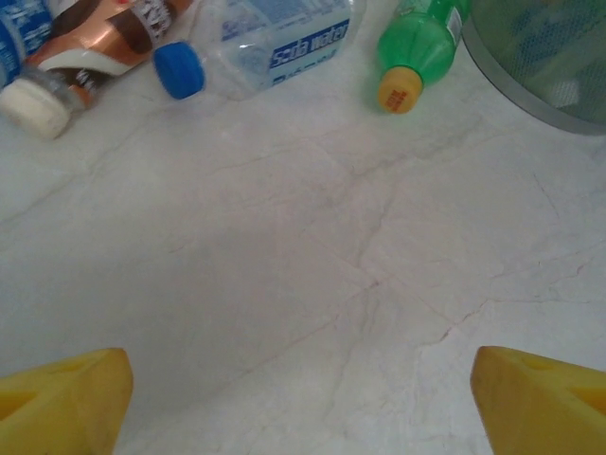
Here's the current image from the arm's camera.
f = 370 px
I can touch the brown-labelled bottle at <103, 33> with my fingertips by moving 5 inches left, 3 inches up and 7 inches forward.
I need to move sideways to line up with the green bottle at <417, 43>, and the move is 3 inches right.
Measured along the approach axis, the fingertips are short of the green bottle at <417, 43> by 9 inches.
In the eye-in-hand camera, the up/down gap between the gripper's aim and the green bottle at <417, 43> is 3 inches up.
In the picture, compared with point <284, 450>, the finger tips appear higher.
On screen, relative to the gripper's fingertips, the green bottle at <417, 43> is higher.
